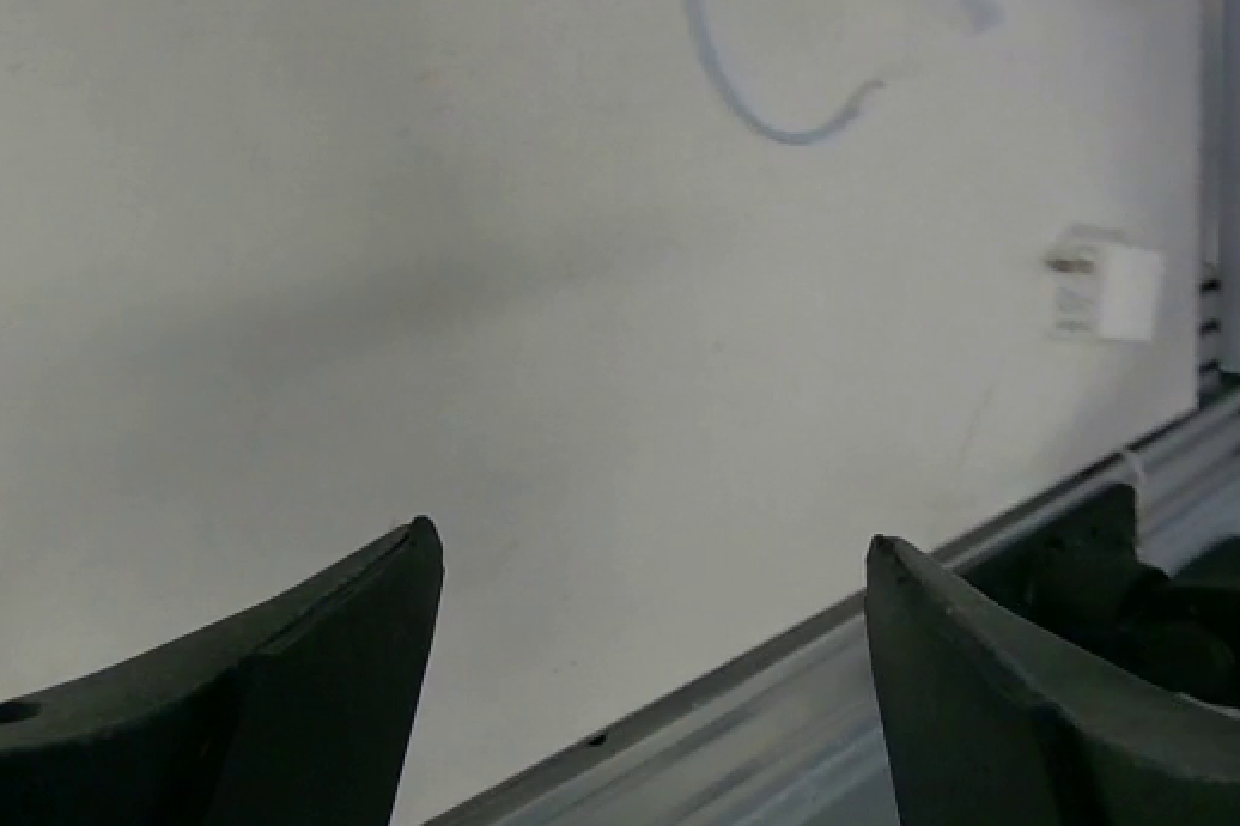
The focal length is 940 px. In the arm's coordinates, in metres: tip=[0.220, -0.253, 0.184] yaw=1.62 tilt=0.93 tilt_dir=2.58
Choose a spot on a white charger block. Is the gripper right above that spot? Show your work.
White charger block: pixel (1109, 278)
Going straight down, the gripper lands at: (316, 417)
Offset right in the image ≈ 0.398 m
Offset up in the image ≈ 0.047 m
Image right, in the arm's axes = (cos(yaw), sin(yaw)) = (cos(1.62), sin(1.62)) = (-0.049, 0.999)
Image up, in the arm's axes = (-sin(yaw), cos(yaw)) = (-0.999, -0.049)
Move = offset right · image right + offset up · image up = 0.398 · (-0.049, 0.999) + 0.047 · (-0.999, -0.049) = (-0.066, 0.395) m
New position = tip + move = (0.220, -0.253) + (-0.066, 0.395) = (0.154, 0.142) m
Length of the move = √((-0.066)² + 0.395²) = 0.400 m
Lined up (within 0.02 m)? 0.400 ≥ 0.02, so no
